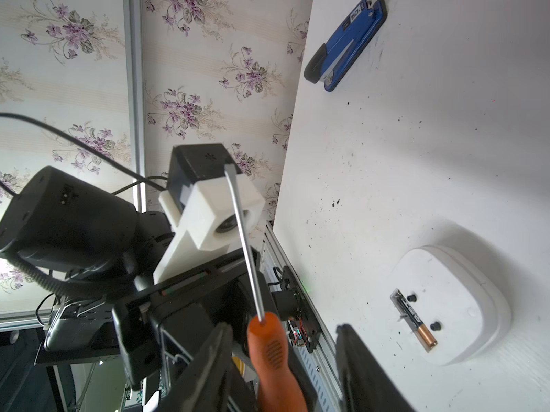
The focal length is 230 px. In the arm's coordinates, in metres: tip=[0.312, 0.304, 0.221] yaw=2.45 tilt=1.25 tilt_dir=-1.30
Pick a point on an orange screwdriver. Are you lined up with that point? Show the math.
Orange screwdriver: at (273, 357)
Spot straight below the gripper: (545, 290)
Gap right in the picture ~ -0.012 m
Gap up in the picture ~ -0.014 m
Picture right, in the arm's axes = (cos(yaw), sin(yaw)) = (cos(2.45), sin(2.45)) = (-0.770, 0.638)
Picture up, in the arm's axes = (-sin(yaw), cos(yaw)) = (-0.638, -0.770)
Move = gap right * picture right + gap up * picture up = -0.012 * (-0.770, 0.638) + (-0.014) * (-0.638, -0.770) = (0.018, 0.003) m
Target = tip + move = (0.312, 0.304) + (0.018, 0.003) = (0.330, 0.307) m
Length of the move = sqrt(0.018**2 + 0.003**2) = 0.018 m
Lined up (within 0.02 m)? 0.018 < 0.02, so yes
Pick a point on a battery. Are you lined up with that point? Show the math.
Battery: at (415, 321)
Spot straight below the gripper: (545, 290)
Gap right in the picture ~ -0.084 m
Gap up in the picture ~ -0.043 m
Picture right, in the arm's axes = (cos(yaw), sin(yaw)) = (cos(2.45), sin(2.45)) = (-0.770, 0.638)
Picture up, in the arm's axes = (-sin(yaw), cos(yaw)) = (-0.638, -0.770)
Move = gap right * picture right + gap up * picture up = -0.084 * (-0.770, 0.638) + (-0.043) * (-0.638, -0.770) = (0.092, -0.020) m
Target = tip + move = (0.312, 0.304) + (0.092, -0.020) = (0.404, 0.284) m
Length of the move = sqrt(0.092**2 + (-0.020)**2) = 0.094 m
Lined up (within 0.02 m)? 0.094 >= 0.02, so no
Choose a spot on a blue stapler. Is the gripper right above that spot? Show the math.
Blue stapler: at (347, 42)
Spot straight below the gripper: (545, 290)
Gap right in the picture ~ -0.182 m
Gap up in the picture ~ 0.320 m
Picture right, in the arm's axes = (cos(yaw), sin(yaw)) = (cos(2.45), sin(2.45)) = (-0.770, 0.638)
Picture up, in the arm's axes = (-sin(yaw), cos(yaw)) = (-0.638, -0.770)
Move = gap right * picture right + gap up * picture up = -0.182 * (-0.770, 0.638) + 0.320 * (-0.638, -0.770) = (-0.064, -0.363) m
Target = tip + move = (0.312, 0.304) + (-0.064, -0.363) = (0.248, -0.059) m
Length of the move = sqrt((-0.064)**2 + (-0.363)**2) = 0.369 m
Lined up (within 0.02 m)? 0.369 >= 0.02, so no
